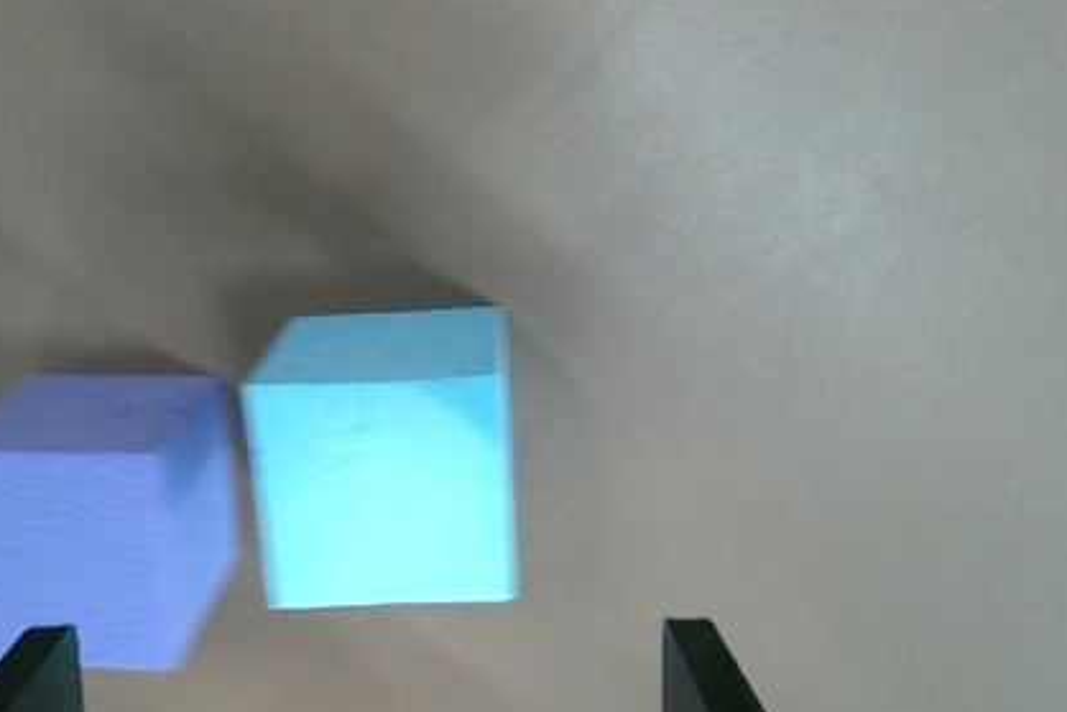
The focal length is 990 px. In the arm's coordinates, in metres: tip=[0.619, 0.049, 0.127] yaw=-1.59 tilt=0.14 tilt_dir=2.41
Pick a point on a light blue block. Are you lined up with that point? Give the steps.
Light blue block: pixel (384, 455)
Going straight down, the gripper lands at: (417, 464)
Gap right in the image: about -0.008 m
Gap up in the image: about 0.002 m
Image right, in the arm's axes = (cos(yaw), sin(yaw)) = (cos(-1.59), sin(-1.59)) = (-0.019, -1.000)
Image up, in the arm's axes = (-sin(yaw), cos(yaw)) = (1.000, -0.019)
Move = gap right * image right + gap up * image up = -0.008 * (-0.019, -1.000) + 0.002 * (1.000, -0.019) = (0.002, 0.008) m
Goal = tip + move = (0.619, 0.049) + (0.002, 0.008) = (0.621, 0.057) m
Distance to move = sqrt(0.002^2 + 0.008^2) = 0.008 m
Lined up (within 0.02 m)? 0.008 < 0.02, so yes
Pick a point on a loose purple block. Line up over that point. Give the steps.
Loose purple block: pixel (82, 519)
Going straight down, the gripper lands at: (417, 464)
Gap right in the image: about -0.084 m
Gap up in the image: about -0.016 m
Image right, in the arm's axes = (cos(yaw), sin(yaw)) = (cos(-1.59), sin(-1.59)) = (-0.019, -1.000)
Image up, in the arm's axes = (-sin(yaw), cos(yaw)) = (1.000, -0.019)
Move = gap right * image right + gap up * image up = -0.084 * (-0.019, -1.000) + (-0.016) * (1.000, -0.019) = (-0.014, 0.084) m
Goal = tip + move = (0.619, 0.049) + (-0.014, 0.084) = (0.605, 0.133) m
Distance to move = sqrt((-0.014)^2 + 0.084^2) = 0.085 m
Lined up before moving (within 0.02 m)? 0.085 >= 0.02, so no
